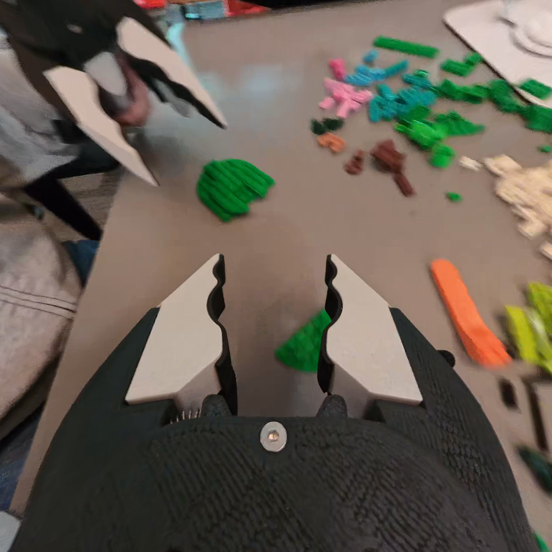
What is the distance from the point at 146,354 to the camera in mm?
73

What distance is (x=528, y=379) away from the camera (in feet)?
0.469

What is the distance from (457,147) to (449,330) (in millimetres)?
184

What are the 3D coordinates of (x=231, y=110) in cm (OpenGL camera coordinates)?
(-5.4, 19.9, -28.0)

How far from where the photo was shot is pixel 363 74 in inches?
10.97

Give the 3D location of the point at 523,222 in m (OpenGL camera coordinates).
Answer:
(0.201, 0.043, -0.188)

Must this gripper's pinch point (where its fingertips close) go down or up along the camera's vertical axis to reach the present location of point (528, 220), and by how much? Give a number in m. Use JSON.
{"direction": "up", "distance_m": 0.031}

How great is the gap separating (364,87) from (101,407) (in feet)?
1.212

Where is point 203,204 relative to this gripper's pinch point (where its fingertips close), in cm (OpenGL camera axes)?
(-7.0, 5.6, -7.2)

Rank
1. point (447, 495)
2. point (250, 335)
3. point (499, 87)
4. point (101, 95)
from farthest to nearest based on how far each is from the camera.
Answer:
1. point (499, 87)
2. point (101, 95)
3. point (250, 335)
4. point (447, 495)

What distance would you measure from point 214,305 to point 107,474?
0.202ft

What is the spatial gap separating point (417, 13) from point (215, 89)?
1.025 ft

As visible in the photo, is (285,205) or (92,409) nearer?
(92,409)

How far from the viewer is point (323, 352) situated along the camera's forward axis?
0.074 meters

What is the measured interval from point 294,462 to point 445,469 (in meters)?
0.031

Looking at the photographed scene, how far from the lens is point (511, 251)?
17.9 cm

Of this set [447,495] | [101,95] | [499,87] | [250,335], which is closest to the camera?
[447,495]

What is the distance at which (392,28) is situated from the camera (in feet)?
1.050

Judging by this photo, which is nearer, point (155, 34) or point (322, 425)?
point (322, 425)

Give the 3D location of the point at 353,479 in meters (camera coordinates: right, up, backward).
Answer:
(0.015, -0.038, -0.044)

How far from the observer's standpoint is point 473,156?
22.0 centimetres

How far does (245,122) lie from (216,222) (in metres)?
0.141

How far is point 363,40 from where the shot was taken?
1.035ft

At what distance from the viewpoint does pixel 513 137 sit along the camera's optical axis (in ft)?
0.736

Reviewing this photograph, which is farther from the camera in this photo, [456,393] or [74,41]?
[74,41]

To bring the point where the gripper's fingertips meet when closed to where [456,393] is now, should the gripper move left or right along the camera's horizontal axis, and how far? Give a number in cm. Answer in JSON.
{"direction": "right", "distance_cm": 4.9}

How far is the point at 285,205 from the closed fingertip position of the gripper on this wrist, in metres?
0.083
